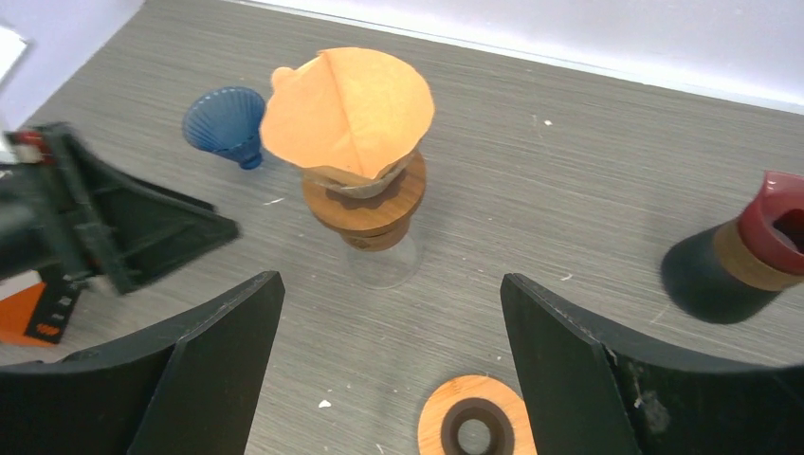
* **the orange tag located at (33, 314) horizontal offset from tool tip (metres):** left 0.357
* **lateral correction for the blue ribbed cone located at (226, 122):** left
* **the blue ribbed cone located at (226, 122) depth value (metres):** 0.483
* **the orange tag located at (33, 314) z distance from camera (metres):** 0.402
